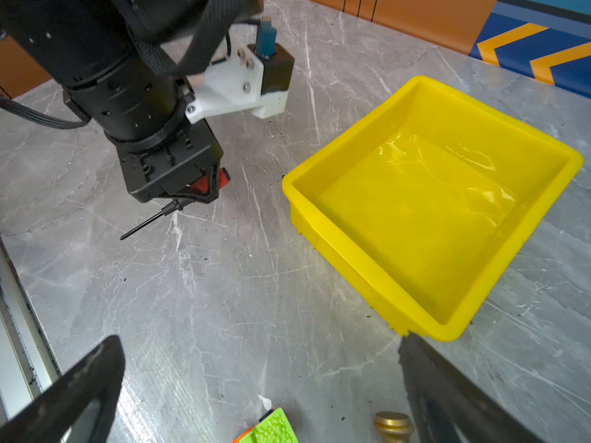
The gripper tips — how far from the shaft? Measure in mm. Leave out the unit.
291
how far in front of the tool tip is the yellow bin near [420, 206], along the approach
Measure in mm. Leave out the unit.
221
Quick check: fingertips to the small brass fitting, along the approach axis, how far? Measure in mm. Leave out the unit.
49
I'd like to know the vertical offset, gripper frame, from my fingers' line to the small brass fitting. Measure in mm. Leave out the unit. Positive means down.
153
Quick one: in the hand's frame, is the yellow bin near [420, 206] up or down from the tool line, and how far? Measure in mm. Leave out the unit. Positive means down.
78
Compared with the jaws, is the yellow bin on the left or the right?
right
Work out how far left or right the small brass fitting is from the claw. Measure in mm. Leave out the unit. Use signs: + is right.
100
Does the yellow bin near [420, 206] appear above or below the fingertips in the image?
above
